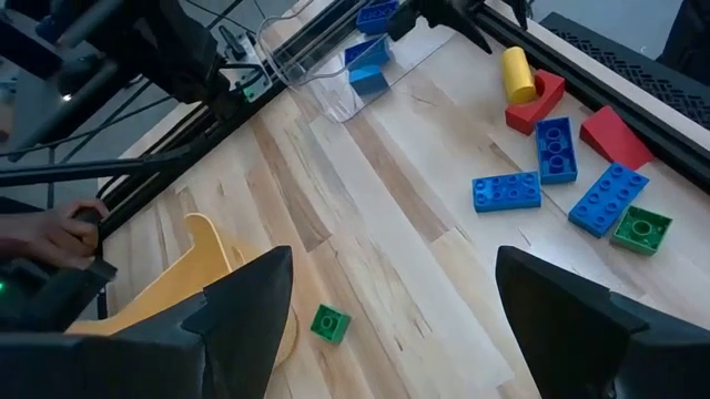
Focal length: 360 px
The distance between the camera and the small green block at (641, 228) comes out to 0.309 m.
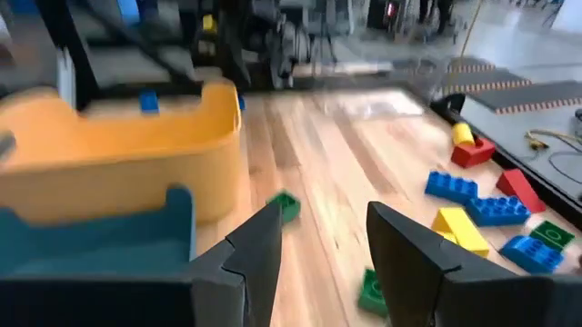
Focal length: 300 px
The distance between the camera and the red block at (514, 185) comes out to 0.407 m.
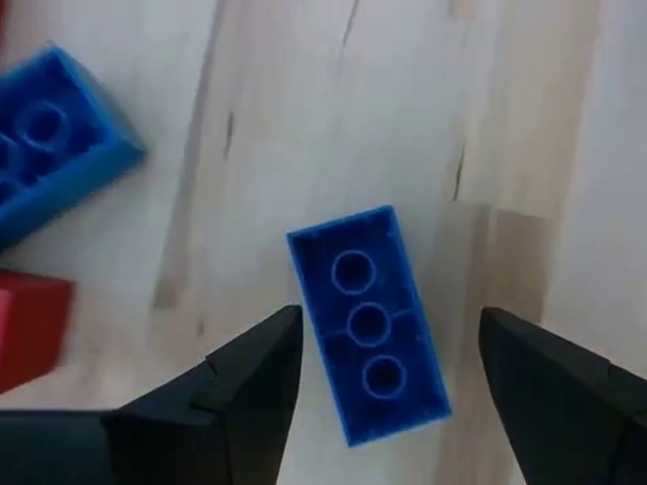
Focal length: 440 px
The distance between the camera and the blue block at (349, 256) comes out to 0.130 m.
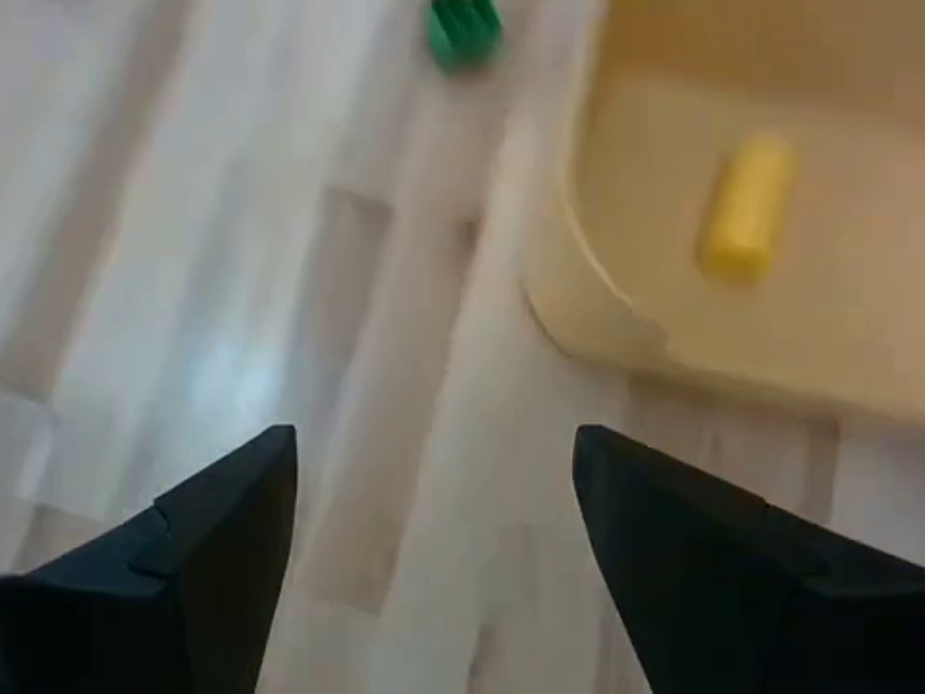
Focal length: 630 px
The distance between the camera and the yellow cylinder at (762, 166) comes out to 0.293 m.
